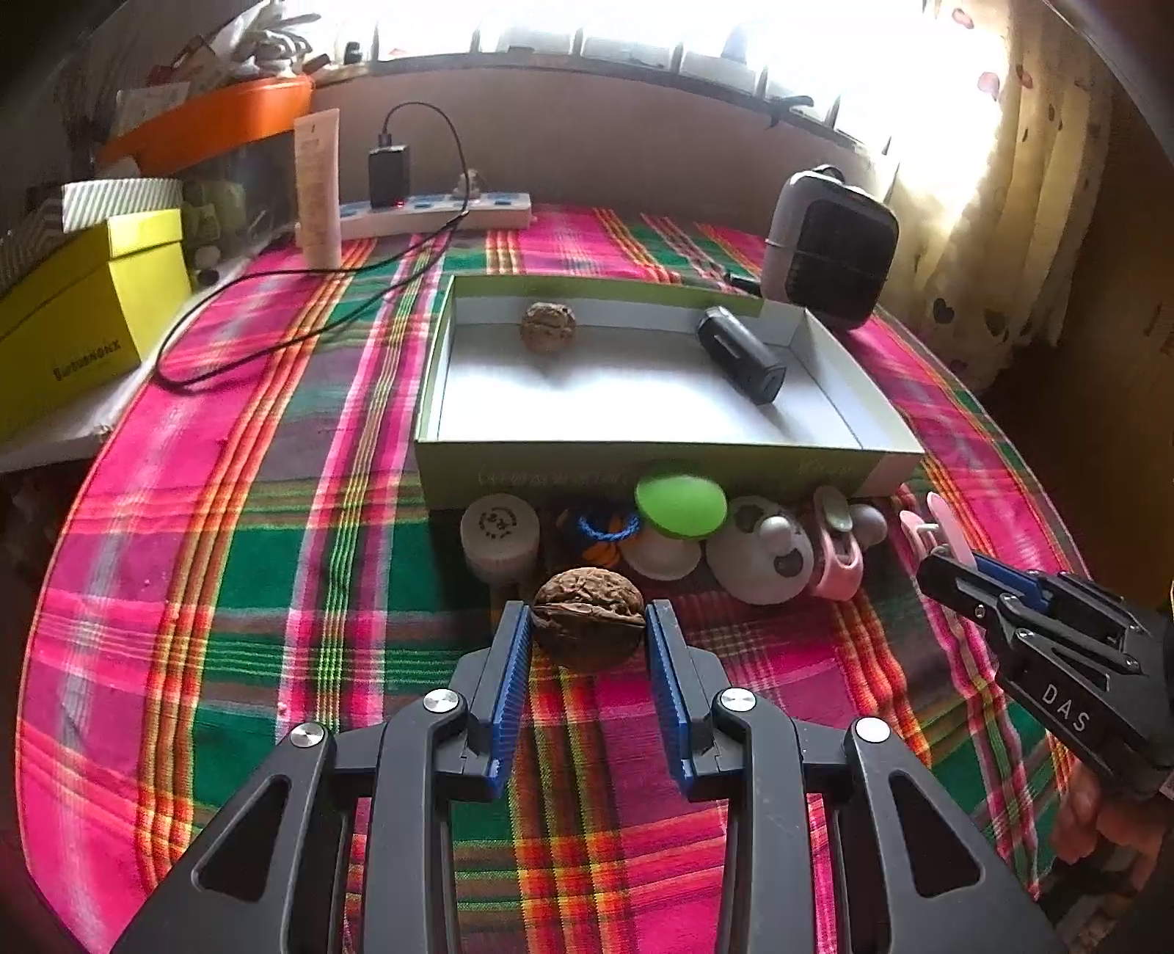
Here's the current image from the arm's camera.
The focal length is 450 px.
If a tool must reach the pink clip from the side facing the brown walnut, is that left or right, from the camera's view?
left
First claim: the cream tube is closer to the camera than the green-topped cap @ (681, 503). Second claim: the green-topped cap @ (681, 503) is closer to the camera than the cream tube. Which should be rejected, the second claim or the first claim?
the first claim
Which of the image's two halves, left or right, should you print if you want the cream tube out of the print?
right
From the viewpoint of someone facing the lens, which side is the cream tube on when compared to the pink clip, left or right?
right
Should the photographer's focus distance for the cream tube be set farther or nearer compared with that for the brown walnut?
farther
